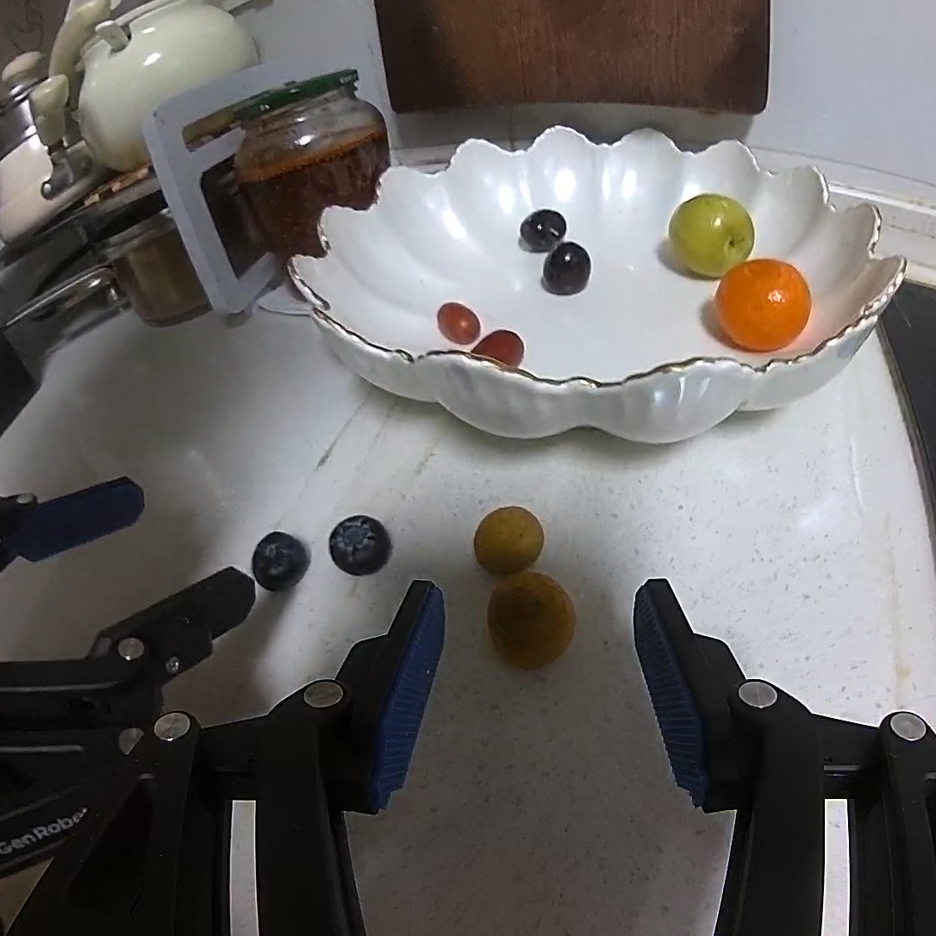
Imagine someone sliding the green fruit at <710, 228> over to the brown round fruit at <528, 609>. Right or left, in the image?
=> left
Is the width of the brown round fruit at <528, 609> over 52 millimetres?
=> No
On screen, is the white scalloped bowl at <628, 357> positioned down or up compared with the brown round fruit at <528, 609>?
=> up
